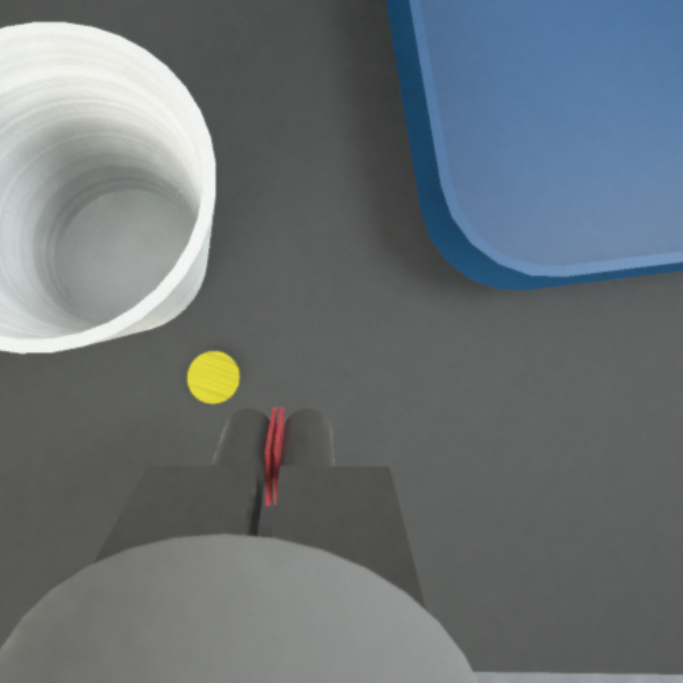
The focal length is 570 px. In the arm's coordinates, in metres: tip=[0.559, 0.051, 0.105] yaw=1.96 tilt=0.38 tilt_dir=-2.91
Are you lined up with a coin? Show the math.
Coin: pixel (213, 377)
Going straight down, the gripper lands at: (278, 418)
Gap right in the image ~ -0.024 m
Gap up in the image ~ 0.014 m
Image right, in the arm's axes = (cos(yaw), sin(yaw)) = (cos(1.96), sin(1.96)) = (-0.379, 0.925)
Image up, in the arm's axes = (-sin(yaw), cos(yaw)) = (-0.925, -0.379)
Move = gap right * image right + gap up * image up = -0.024 * (-0.379, 0.925) + 0.014 * (-0.925, -0.379) = (-0.004, -0.028) m
New position = tip + move = (0.559, 0.051) + (-0.004, -0.028) = (0.555, 0.023) m
Length of the move = sqrt((-0.004)**2 + (-0.028)**2) = 0.028 m
Lined up (within 0.02 m)? 0.028 >= 0.02, so no
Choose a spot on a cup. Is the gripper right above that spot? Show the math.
Cup: pixel (56, 189)
Going straight down, the gripper lands at: (278, 418)
Gap right in the image ~ -0.077 m
Gap up in the image ~ 0.078 m
Image right, in the arm's axes = (cos(yaw), sin(yaw)) = (cos(1.96), sin(1.96)) = (-0.379, 0.925)
Image up, in the arm's axes = (-sin(yaw), cos(yaw)) = (-0.925, -0.379)
Move = gap right * image right + gap up * image up = -0.077 * (-0.379, 0.925) + 0.078 * (-0.925, -0.379) = (-0.043, -0.101) m
New position = tip + move = (0.559, 0.051) + (-0.043, -0.101) = (0.516, -0.050) m
Length of the move = sqrt((-0.043)**2 + (-0.101)**2) = 0.110 m
Lined up (within 0.02 m)? 0.110 >= 0.02, so no
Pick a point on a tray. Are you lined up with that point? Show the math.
Tray: pixel (542, 89)
Going straight down, the gripper lands at: (278, 418)
Gap right in the image ~ 0.105 m
Gap up in the image ~ 0.130 m
Image right, in the arm's axes = (cos(yaw), sin(yaw)) = (cos(1.96), sin(1.96)) = (-0.379, 0.925)
Image up, in the arm's axes = (-sin(yaw), cos(yaw)) = (-0.925, -0.379)
Move = gap right * image right + gap up * image up = 0.105 * (-0.379, 0.925) + 0.130 * (-0.925, -0.379) = (-0.160, 0.048) m
New position = tip + move = (0.559, 0.051) + (-0.160, 0.048) = (0.399, 0.099) m
Length of the move = sqrt((-0.160)**2 + 0.048**2) = 0.167 m
Lined up (within 0.02 m)? 0.167 >= 0.02, so no
